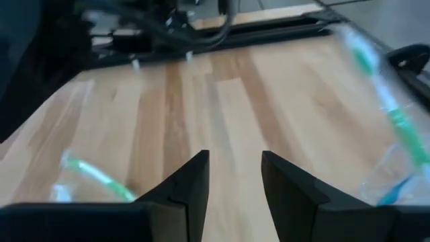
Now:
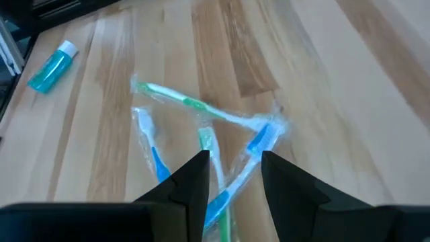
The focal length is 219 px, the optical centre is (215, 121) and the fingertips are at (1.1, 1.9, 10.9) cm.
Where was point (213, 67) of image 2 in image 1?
[145, 154]
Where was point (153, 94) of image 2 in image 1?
[81, 172]
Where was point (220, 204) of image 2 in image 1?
out of view
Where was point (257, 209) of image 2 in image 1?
out of view
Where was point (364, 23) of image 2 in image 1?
[270, 136]
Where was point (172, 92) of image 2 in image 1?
[99, 173]
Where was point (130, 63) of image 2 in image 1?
[68, 135]
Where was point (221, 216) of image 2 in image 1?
out of view
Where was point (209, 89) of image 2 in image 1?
[136, 176]
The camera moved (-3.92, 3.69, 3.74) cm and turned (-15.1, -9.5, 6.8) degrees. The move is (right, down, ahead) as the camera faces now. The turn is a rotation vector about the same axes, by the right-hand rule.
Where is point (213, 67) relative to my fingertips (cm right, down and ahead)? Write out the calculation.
In image 1: (145, 154)
Lens distortion: small
Without the rotation = (145, 154) rotated by (15.1, 9.5, -6.8) degrees = (185, 101)
Parallax in y = 101 − 67 = 34 px
Pixels from centre = 101 − 121 = -20 px
Depth = (focal length × move down − pixels from centre × move ahead) ÷ parallax = (219 × 3.69 − (-20) × 3.74) ÷ 34 = (808.11 − (-74.8)) ÷ 34 = 882.91 ÷ 34 = 26.0 cm
Right of the camera = (x − centre x) × depth ÷ focal length = (213 − 215) × 26.0 ÷ 219 = -0.2 cm
Down from the camera = (y − centre y) × depth ÷ focal length = (67 − 121) × 26.0 ÷ 219 = -6.4 cm
From the fingertips = (right, down, depth) − fingertips = (-0.2, -6.4, 26.0) − (1.1, 1.9, 10.9) = (-1.3, -8.3, 15.1) cm
Between the fingers? no
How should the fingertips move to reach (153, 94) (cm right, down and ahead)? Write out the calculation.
In image 1: (81, 172)
Lens distortion: small
Without the rotation = (81, 172) rotated by (15.1, 9.5, -6.8) degrees = (133, 124)
Parallax in y = 124 − 94 = 30 px
Pixels from centre = 124 − 121 = 3 px
Depth = (focal length × move down − pixels from centre × move ahead) ÷ parallax = (219 × 3.69 − 3 × 3.74) ÷ 30 = (808.11 − 11.22) ÷ 30 = 796.89 ÷ 30 = 26.6 cm
Right of the camera = (x − centre x) × depth ÷ focal length = (153 − 215) × 26.6 ÷ 219 = -7.5 cm
Down from the camera = (y − centre y) × depth ÷ focal length = (94 − 121) × 26.6 ÷ 219 = -3.3 cm
From the fingertips = (right, down, depth) − fingertips = (-7.5, -3.3, 26.6) − (1.1, 1.9, 10.9) = (-8.6, -5.2, 15.7) cm
Between the fingers? no
